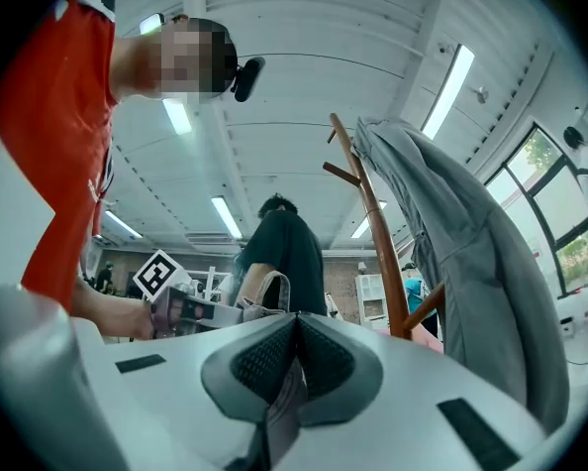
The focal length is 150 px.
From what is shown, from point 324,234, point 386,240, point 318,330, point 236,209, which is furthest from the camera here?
point 324,234

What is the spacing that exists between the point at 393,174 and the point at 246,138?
76.68 inches

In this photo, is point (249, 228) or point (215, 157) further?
point (249, 228)

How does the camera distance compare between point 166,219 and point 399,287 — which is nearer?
point 399,287

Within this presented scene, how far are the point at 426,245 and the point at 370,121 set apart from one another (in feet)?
0.767

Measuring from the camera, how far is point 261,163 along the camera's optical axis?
1.939 m

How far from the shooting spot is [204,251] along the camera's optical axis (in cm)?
384.2

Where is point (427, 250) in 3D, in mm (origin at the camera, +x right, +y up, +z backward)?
(161, -18, -144)

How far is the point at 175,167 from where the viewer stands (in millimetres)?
1849

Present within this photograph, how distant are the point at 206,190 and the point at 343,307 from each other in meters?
3.928

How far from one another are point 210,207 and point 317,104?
2.498 meters

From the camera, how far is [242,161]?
1.900 m

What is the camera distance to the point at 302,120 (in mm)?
1442

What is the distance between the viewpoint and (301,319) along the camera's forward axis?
3.88 inches

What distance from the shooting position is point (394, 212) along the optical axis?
293.5cm

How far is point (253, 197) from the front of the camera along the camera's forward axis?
2.520 meters

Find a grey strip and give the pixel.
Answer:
(283,408)

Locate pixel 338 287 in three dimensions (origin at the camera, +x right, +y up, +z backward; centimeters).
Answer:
(113.4, -133.8, -366.1)
